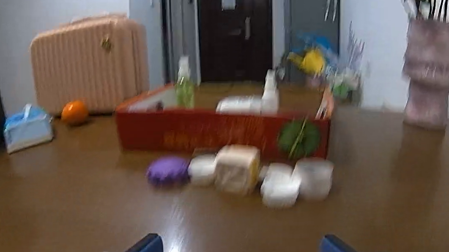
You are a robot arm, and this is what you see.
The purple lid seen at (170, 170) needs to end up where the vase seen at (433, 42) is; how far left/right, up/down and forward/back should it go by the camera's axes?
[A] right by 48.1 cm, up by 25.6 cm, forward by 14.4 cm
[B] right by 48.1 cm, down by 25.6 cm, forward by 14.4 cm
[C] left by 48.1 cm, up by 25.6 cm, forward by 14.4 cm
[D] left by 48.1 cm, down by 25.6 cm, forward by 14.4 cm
[A] right by 48.1 cm, up by 25.6 cm, forward by 14.4 cm
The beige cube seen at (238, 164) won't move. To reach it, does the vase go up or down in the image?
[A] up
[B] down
[B] down
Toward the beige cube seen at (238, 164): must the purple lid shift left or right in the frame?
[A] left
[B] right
[B] right
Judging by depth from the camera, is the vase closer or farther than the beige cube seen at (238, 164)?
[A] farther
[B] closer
[A] farther
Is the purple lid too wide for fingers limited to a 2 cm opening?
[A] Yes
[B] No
[A] Yes
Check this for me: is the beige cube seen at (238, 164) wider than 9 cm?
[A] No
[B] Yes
[A] No
